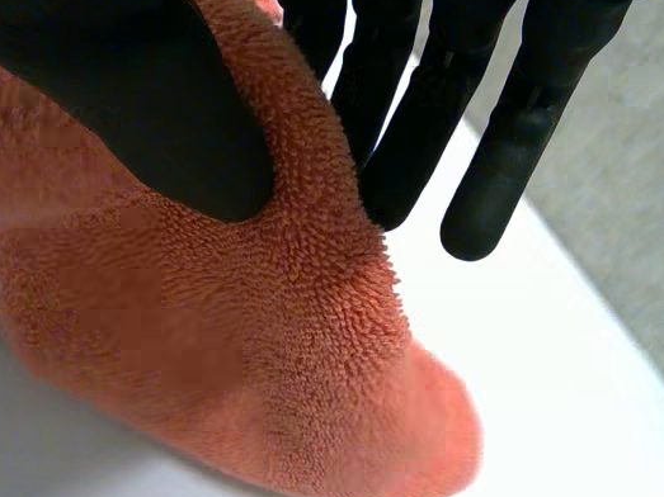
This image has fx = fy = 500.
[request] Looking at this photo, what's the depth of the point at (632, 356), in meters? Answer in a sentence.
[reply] The z-distance from the camera to the point at (632, 356) is 0.548 m.
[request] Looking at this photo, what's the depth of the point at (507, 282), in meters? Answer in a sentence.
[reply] The z-distance from the camera to the point at (507, 282) is 0.419 m.
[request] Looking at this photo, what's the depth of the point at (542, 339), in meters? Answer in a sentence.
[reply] The z-distance from the camera to the point at (542, 339) is 0.402 m.
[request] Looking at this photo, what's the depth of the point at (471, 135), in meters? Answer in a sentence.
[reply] The z-distance from the camera to the point at (471, 135) is 0.614 m.
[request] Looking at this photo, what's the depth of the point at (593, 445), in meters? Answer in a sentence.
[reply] The z-distance from the camera to the point at (593, 445) is 0.358 m.
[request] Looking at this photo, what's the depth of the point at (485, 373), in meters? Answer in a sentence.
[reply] The z-distance from the camera to the point at (485, 373) is 0.313 m.
